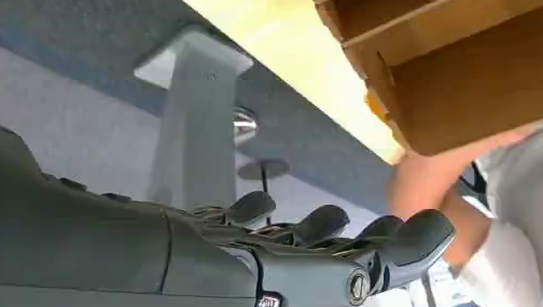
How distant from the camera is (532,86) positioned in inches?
8.98

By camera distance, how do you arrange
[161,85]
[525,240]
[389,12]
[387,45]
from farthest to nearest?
[161,85] > [525,240] > [387,45] > [389,12]

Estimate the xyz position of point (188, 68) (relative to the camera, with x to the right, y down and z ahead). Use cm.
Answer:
(-25.7, -26.8, 146.3)

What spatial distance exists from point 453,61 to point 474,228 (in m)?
0.513

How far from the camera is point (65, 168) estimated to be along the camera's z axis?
2.217 meters

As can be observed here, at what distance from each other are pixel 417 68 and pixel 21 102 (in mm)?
1738

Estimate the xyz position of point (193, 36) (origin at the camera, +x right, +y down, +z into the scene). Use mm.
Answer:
(-237, -362, 1430)

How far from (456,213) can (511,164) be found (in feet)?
0.699

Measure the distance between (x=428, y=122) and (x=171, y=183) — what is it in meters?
1.163

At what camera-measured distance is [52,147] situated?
79.58 inches

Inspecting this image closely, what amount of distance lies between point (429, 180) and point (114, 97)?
141.1 centimetres

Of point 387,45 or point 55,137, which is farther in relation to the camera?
point 55,137

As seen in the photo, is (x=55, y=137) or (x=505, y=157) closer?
(x=505, y=157)

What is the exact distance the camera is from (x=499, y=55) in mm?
242

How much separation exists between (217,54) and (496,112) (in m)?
1.363

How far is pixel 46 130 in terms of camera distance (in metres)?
1.897

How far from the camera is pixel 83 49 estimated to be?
1.475 m

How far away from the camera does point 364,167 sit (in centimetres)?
272.0

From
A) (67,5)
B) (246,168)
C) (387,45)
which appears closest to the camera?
(387,45)

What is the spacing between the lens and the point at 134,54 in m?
1.525

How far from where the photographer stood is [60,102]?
1732 millimetres

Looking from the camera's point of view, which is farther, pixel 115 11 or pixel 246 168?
pixel 246 168

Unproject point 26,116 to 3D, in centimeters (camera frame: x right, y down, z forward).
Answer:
(-90.2, -13.9, 178.4)
